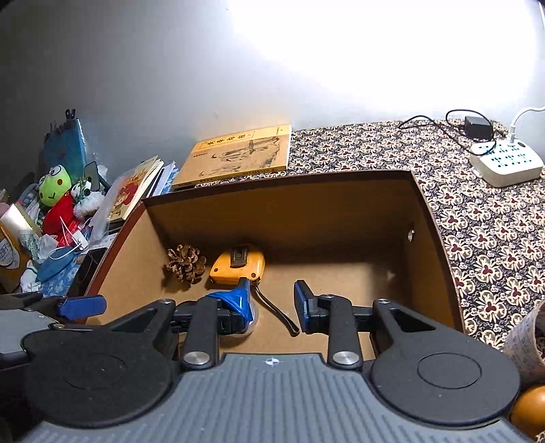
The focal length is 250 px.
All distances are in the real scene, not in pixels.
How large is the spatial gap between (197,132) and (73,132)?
411 millimetres

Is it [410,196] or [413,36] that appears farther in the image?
[413,36]

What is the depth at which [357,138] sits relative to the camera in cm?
48.7

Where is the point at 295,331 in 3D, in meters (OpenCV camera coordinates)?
(0.022, 0.111, 0.241)

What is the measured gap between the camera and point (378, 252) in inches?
11.22

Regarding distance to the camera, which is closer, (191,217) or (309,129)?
(191,217)

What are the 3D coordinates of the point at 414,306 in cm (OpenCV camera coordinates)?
(13.6, 8.1, 21.0)

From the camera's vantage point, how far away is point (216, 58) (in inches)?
18.33

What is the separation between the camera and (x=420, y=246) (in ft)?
0.651

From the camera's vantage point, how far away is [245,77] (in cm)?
49.6

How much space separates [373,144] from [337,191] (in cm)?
27.8

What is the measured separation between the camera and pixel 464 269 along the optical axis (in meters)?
0.234

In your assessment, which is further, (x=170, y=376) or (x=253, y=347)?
(x=253, y=347)

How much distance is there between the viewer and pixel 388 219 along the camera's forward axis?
26.2cm

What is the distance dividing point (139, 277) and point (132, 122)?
512 millimetres

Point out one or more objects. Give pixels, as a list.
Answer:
- container (8, 256)

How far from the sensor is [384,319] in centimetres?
7.3

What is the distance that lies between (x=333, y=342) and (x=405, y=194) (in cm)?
20.9
